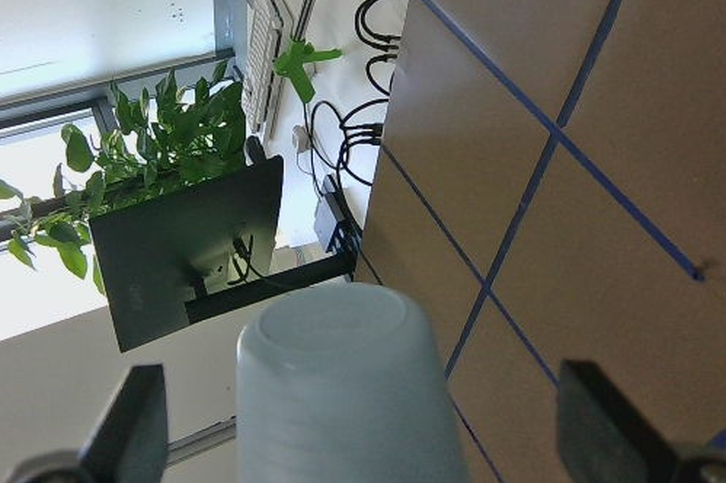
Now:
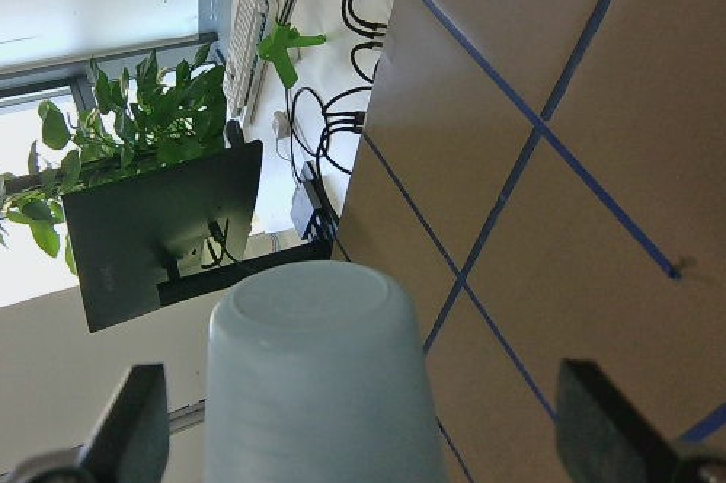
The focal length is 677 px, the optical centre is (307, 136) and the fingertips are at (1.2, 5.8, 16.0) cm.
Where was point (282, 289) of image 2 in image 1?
[305, 313]
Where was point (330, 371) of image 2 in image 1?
[353, 391]
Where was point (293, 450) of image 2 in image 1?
[320, 465]
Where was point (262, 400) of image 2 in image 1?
[289, 419]
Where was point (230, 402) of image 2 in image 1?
[260, 420]
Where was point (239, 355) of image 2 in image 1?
[266, 377]
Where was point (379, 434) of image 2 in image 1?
[402, 449]
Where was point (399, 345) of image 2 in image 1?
[419, 363]
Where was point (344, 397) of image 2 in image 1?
[366, 415]
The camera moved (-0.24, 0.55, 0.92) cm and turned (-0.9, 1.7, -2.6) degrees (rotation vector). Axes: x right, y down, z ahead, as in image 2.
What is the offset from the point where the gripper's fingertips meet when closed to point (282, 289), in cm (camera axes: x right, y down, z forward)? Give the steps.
Match in image 1: (305, 313)
Lens distortion: small
With the camera's turn undone = (305, 313) rotated by (0.9, -1.7, 2.6) degrees = (277, 301)
Shift in y = 301 - 289 = 12 px
Pixels from centre = 301 - 136 = 165 px
Depth = (focal length * move down - pixels from centre * move ahead) / shift = (677 * 0.55 - 165 * 0.92) / 12 = (372.35 - 151.8) / 12 = 220.55 / 12 = 18.4 cm
Right of the camera = (x - centre x) * depth / focal length = (282 - 307) * 18.4 / 677 = -0.7 cm
Down from the camera = (y - centre y) * depth / focal length = (289 - 136) * 18.4 / 677 = 4.2 cm
Offset = (right, down, depth) - fingertips = (-0.7, 4.2, 18.4) - (1.2, 5.8, 16.0) = (-1.9, -1.6, 2.4) cm
Would closing now pinch that exact spot? no
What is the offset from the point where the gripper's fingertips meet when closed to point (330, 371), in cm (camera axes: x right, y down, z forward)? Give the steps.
Match in image 1: (353, 391)
Lens distortion: small
With the camera's turn undone = (353, 391) rotated by (0.9, -1.7, 2.6) degrees = (321, 380)
Shift in x = 321 - 330 = -9 px, too small to triangulate
Depth ≈ 16.4 cm
Right of the camera = (x - centre x) * depth / focal length = (330 - 307) * 16.4 / 677 = 0.6 cm
Down from the camera = (y - centre y) * depth / focal length = (371 - 136) * 16.4 / 677 = 5.7 cm
Offset = (right, down, depth) - fingertips = (0.6, 5.7, 16.4) - (1.2, 5.8, 16.0) = (-0.6, -0.1, 0.4) cm
Would closing now pinch that exact spot? yes
